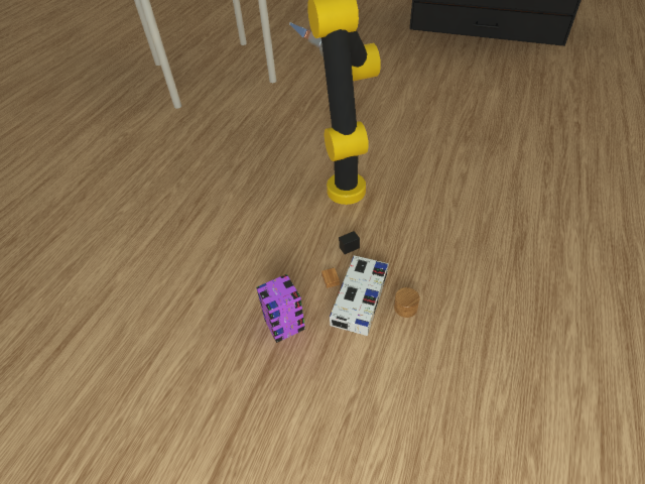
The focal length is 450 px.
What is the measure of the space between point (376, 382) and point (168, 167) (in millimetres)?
950

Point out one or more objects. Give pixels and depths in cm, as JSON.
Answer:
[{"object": "cylinder", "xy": [406, 301], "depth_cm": 101.2}, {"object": "box", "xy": [281, 308], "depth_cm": 92.6}, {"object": "block", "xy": [349, 242], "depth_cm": 114.3}]

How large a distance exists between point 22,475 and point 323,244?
0.788m

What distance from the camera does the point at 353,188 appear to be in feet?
4.212

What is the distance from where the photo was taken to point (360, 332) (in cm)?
100.5

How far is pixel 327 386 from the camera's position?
933 millimetres

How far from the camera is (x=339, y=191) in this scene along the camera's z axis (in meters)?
1.283

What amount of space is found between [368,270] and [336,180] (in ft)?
1.048

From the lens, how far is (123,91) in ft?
5.876

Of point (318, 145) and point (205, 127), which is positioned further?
point (205, 127)

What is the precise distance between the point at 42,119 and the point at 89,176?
0.456 m

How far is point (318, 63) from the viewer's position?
187.4 centimetres

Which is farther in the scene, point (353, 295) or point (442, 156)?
point (442, 156)

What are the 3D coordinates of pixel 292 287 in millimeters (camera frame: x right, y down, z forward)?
(-62, 96, 946)

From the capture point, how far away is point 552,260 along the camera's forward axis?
3.693 feet

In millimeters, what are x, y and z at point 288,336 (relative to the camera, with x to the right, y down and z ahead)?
(-75, 210, 1011)

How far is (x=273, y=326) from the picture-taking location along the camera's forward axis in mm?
955

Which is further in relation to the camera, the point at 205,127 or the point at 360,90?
the point at 360,90
